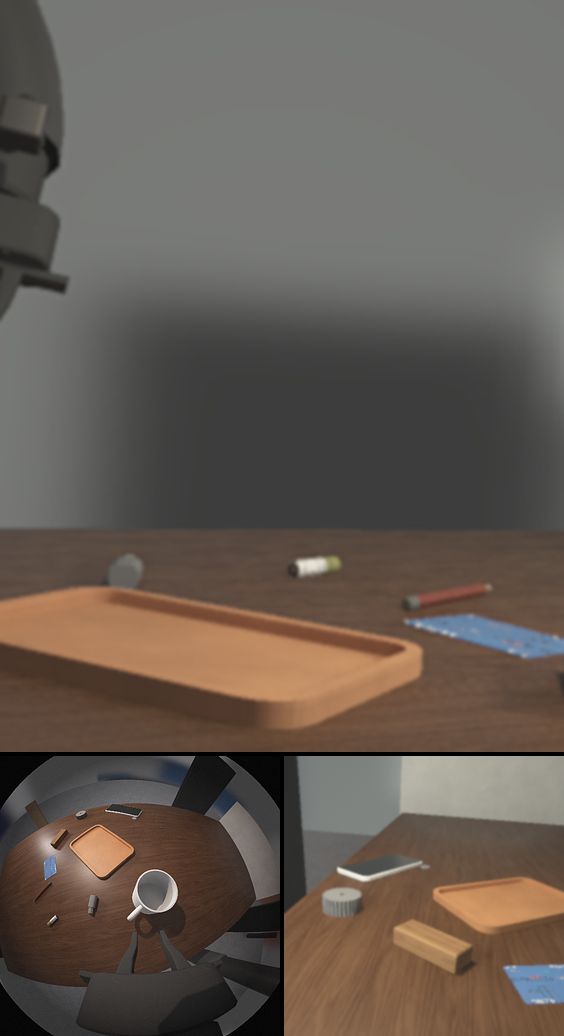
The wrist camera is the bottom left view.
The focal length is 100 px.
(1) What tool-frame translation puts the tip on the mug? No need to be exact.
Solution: right: 29 mm; up: 18 mm; forward: 158 mm
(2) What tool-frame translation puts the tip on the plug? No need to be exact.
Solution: left: 126 mm; up: 3 mm; forward: 113 mm
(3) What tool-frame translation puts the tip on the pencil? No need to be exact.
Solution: left: 315 mm; up: 39 mm; forward: 110 mm
